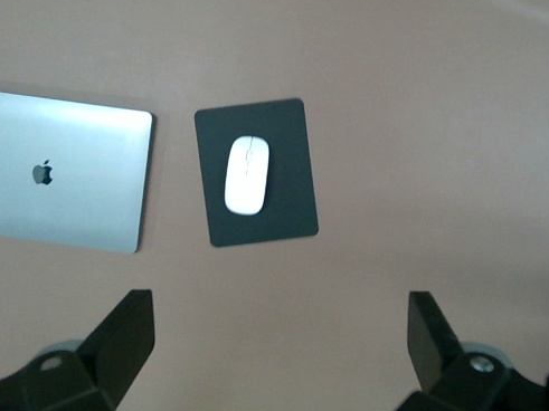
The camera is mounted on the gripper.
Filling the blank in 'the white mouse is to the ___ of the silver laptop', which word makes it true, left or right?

Right

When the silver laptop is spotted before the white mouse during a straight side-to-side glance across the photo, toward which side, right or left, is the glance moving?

Right

